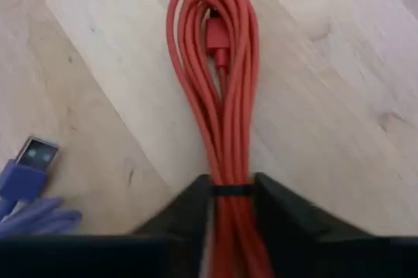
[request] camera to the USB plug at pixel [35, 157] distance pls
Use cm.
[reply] approx. 9.9 centimeters
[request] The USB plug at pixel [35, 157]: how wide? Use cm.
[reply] approx. 1.6 centimeters
